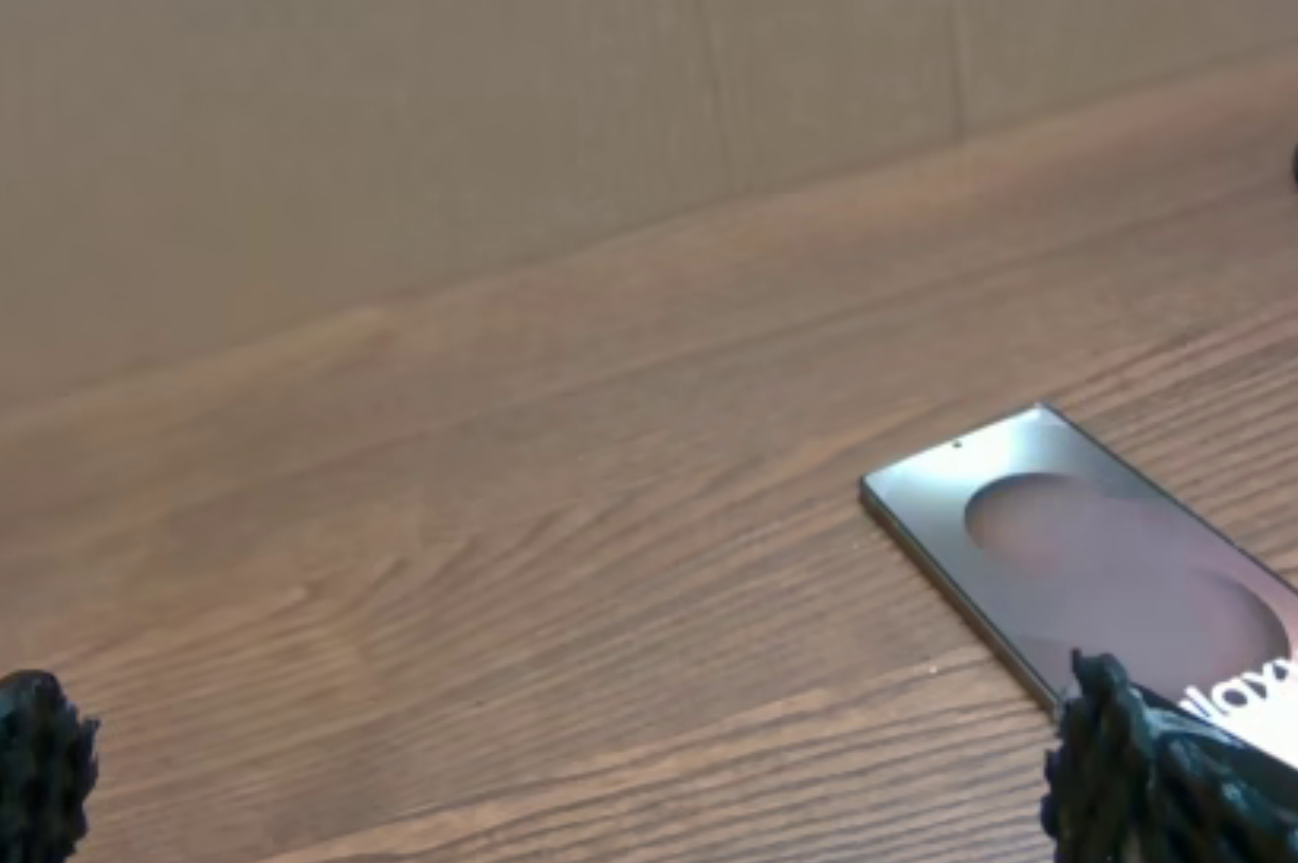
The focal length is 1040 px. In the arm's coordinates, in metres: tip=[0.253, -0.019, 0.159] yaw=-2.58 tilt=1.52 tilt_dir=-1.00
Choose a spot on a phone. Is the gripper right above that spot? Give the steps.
Phone: at (1067, 553)
Spot straight below the gripper: below the image
Offset right in the image ≈ 0.119 m
Offset up in the image ≈ 0.177 m
Image right, in the arm's axes = (cos(yaw), sin(yaw)) = (cos(-2.58), sin(-2.58)) = (-0.846, -0.533)
Image up, in the arm's axes = (-sin(yaw), cos(yaw)) = (0.533, -0.846)
Move = offset right · image right + offset up · image up = 0.119 · (-0.846, -0.533) + 0.177 · (0.533, -0.846) = (-0.006, -0.213) m
Target = tip + move = (0.253, -0.019) + (-0.006, -0.213) = (0.247, -0.232) m
Length of the move = √((-0.006)² + (-0.213)²) = 0.213 m
Lined up (within 0.02 m)? 0.213 ≥ 0.02, so no
